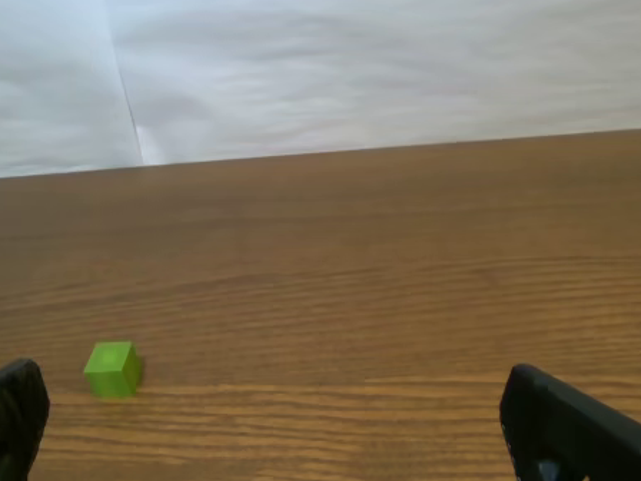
What depth does the camera see the point at <535, 451> at in cm?

9.0

Compute the depth of the point at <315, 443> in camera coordinates. (in cm)

27.3

Calculate the distance from the point at <7, 206> to the point at <422, 218>. (in cm)

50.1

Between the point at <332, 275> and the point at <7, 206>, which is nearer the lens?

point at <332, 275>

Quick sanity check: the point at <422, 218> more than 30 cm out from the camera? Return a boolean.

true

Distance, the point at <315, 443> to the point at <215, 29> in cm?

47.4

depth of the point at <215, 29>
(in cm)

54.5

